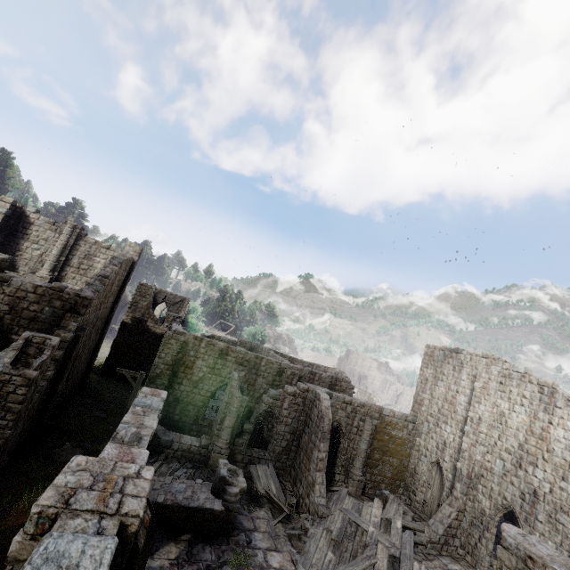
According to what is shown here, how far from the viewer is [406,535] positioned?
13.6 m

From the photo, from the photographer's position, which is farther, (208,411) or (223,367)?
(208,411)

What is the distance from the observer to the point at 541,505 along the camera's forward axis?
1450 cm

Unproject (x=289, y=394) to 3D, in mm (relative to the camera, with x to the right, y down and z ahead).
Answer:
(274, 7453, 19469)

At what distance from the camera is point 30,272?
918 inches

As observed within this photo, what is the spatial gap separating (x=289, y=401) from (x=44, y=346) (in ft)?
45.9

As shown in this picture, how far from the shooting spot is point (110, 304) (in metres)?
24.3

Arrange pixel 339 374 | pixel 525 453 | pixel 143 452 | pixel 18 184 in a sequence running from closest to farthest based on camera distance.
1. pixel 143 452
2. pixel 525 453
3. pixel 339 374
4. pixel 18 184

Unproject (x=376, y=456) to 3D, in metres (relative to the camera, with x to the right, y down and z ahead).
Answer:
(6.81, 12.78, 21.25)

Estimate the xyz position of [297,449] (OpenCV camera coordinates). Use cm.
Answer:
(81, 1102, 1911)

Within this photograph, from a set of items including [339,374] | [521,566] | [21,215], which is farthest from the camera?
[339,374]

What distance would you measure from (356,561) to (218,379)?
43.9 ft

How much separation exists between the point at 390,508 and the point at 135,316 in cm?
2964

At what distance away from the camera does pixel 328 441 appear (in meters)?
17.2

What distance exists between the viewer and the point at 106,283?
19.1 meters

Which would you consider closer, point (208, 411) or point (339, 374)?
point (208, 411)

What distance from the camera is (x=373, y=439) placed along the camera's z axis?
21266 mm

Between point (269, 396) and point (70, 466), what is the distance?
15.7m

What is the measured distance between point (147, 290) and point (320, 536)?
28.5 metres

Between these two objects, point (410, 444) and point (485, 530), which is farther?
point (410, 444)

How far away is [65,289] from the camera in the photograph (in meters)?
16.5

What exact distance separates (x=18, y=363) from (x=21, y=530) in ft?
36.3

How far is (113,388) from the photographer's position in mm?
26891
